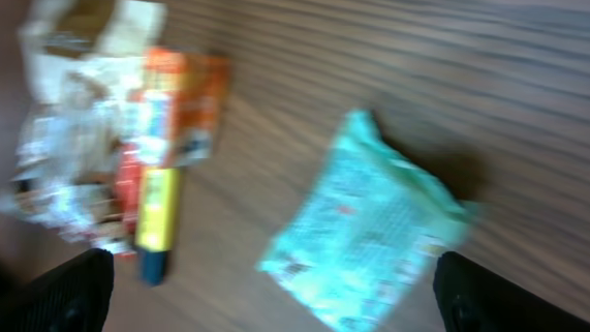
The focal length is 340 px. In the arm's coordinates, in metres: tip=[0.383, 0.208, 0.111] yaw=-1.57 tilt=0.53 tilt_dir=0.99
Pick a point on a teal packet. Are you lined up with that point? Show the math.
Teal packet: pixel (380, 218)
Going straight down, the gripper lands at: (354, 188)
Gap right in the picture ~ 0.015 m
Gap up in the picture ~ -0.014 m
Picture right, in the arm's axes = (cos(yaw), sin(yaw)) = (cos(-1.57), sin(-1.57)) = (0.001, -1.000)
Picture up, in the arm's axes = (-sin(yaw), cos(yaw)) = (1.000, 0.001)
Move = gap right * picture right + gap up * picture up = 0.015 * (0.001, -1.000) + (-0.014) * (1.000, 0.001) = (-0.014, -0.015) m
Target = tip + move = (0.383, 0.208) + (-0.014, -0.015) = (0.369, 0.193) m
Distance to move = sqrt((-0.014)**2 + (-0.015)**2) = 0.021 m
Lined up (within 0.02 m)? 0.021 >= 0.02, so no
